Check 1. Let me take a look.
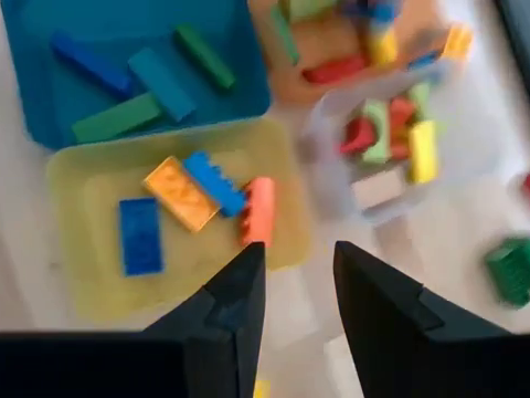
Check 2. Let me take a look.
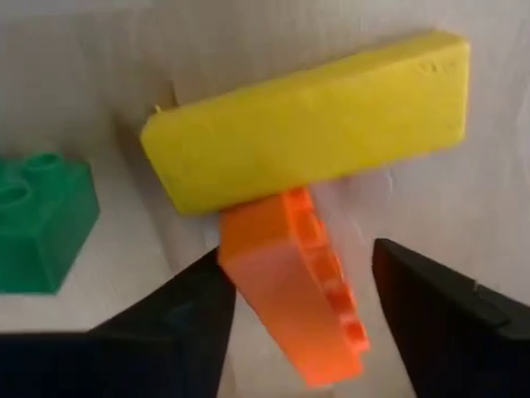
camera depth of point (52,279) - 0.089 m
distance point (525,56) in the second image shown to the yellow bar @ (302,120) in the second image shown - 0.065 m
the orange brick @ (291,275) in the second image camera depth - 0.088 m
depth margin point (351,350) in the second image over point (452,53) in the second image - 0.034 m
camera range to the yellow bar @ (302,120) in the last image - 0.084 m
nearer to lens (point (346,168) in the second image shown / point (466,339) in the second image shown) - point (466,339) in the second image shown
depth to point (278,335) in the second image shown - 0.104 m
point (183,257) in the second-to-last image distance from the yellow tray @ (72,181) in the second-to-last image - 0.119 m
